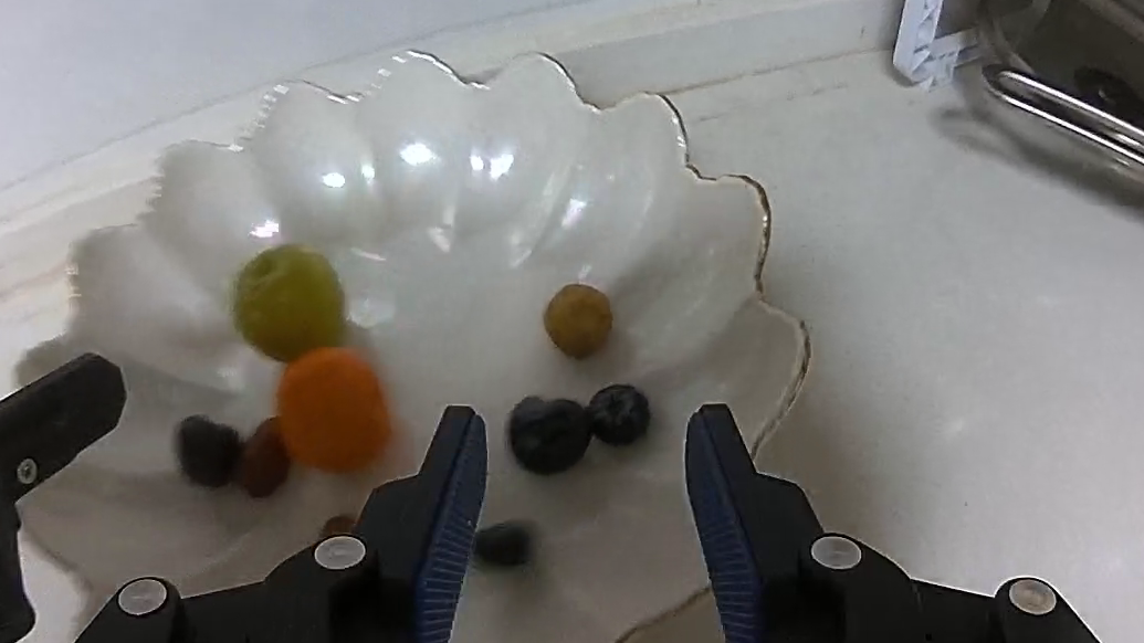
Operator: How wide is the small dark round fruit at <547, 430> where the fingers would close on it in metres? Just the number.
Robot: 0.027
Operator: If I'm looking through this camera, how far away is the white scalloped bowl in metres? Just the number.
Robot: 0.310
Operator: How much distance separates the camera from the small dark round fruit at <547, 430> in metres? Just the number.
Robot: 0.216
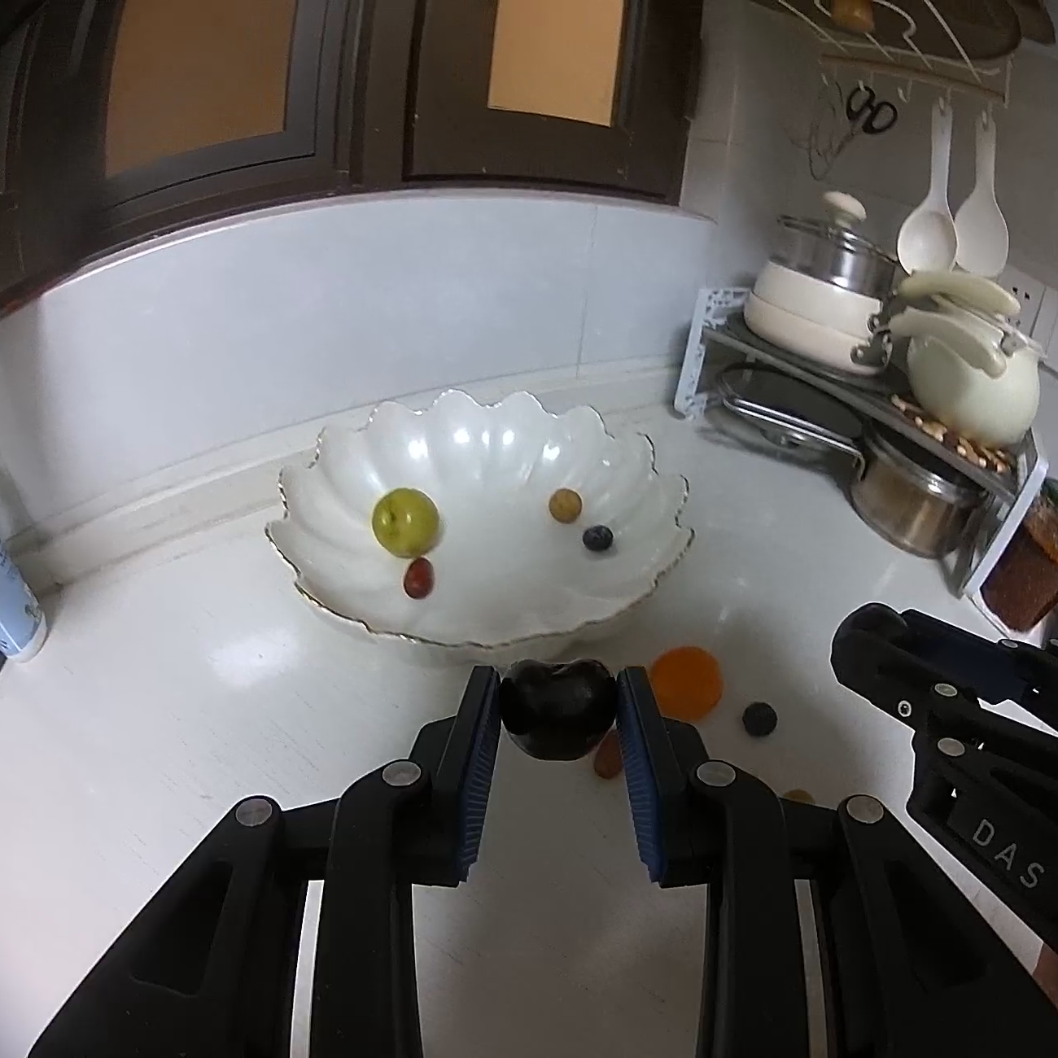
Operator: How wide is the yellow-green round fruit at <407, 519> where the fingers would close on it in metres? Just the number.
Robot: 0.047
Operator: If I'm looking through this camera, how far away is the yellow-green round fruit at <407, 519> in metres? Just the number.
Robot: 0.328
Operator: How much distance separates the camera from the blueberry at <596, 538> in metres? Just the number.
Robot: 0.367
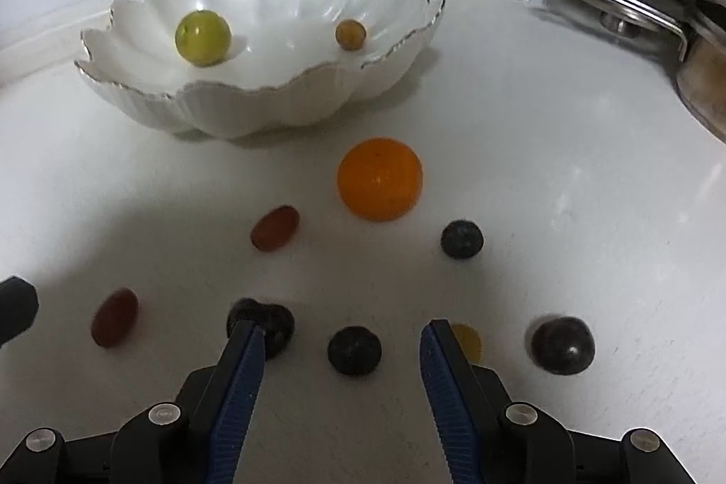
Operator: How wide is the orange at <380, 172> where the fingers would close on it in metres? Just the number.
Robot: 0.044
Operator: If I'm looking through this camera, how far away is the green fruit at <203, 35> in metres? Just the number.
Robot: 0.321
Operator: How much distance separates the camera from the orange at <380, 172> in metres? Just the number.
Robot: 0.220
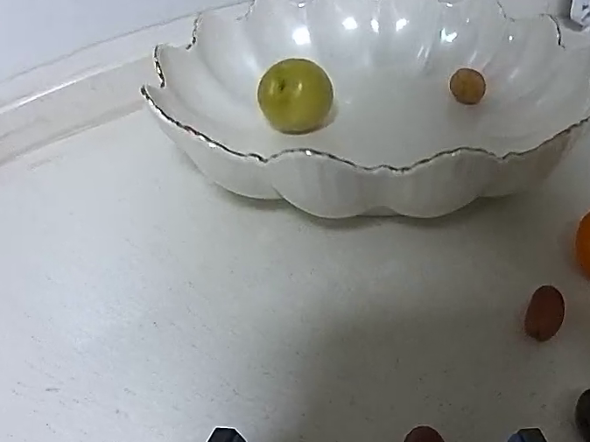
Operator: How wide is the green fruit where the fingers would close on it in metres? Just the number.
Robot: 0.048
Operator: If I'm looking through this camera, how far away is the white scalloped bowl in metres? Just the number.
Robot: 0.334
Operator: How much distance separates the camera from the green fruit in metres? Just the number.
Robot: 0.312
